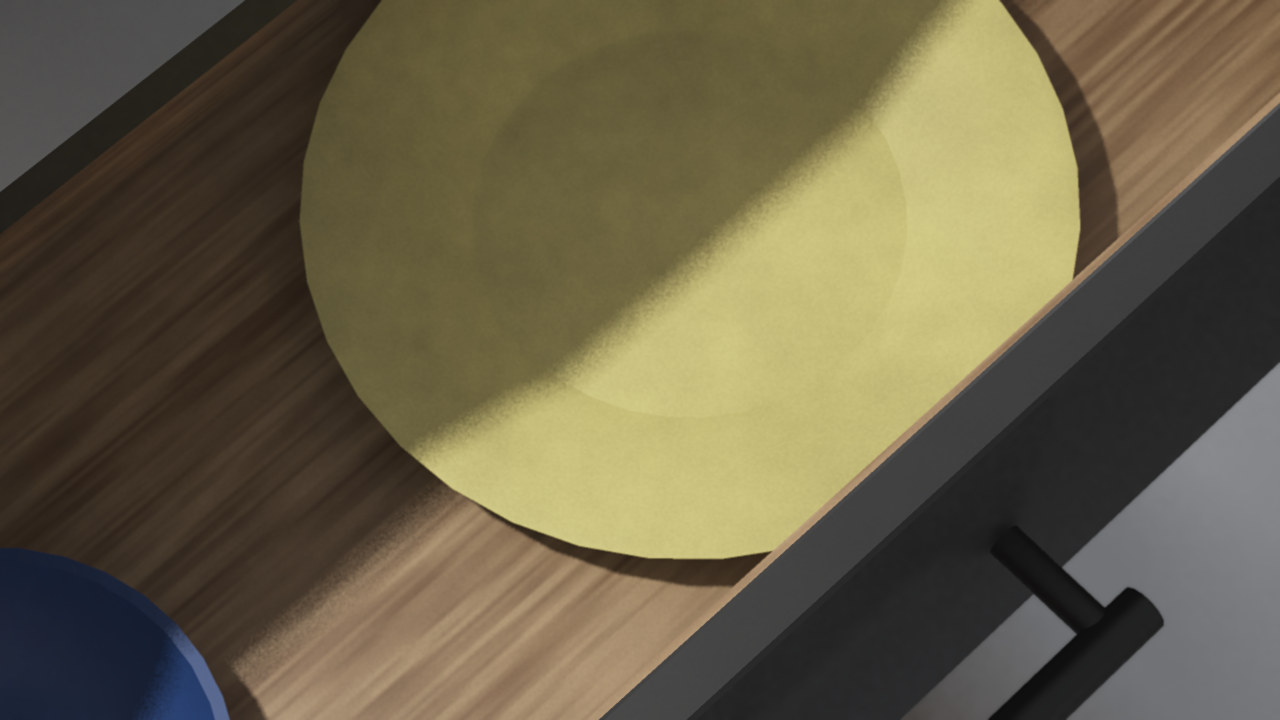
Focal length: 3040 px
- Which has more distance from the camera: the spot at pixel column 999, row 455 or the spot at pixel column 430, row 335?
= spot at pixel column 430, row 335
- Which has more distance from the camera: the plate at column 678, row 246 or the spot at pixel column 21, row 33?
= plate at column 678, row 246
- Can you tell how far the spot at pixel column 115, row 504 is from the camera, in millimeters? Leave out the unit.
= 705
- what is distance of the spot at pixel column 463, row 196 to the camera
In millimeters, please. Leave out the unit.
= 731
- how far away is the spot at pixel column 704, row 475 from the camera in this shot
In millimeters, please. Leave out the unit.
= 694
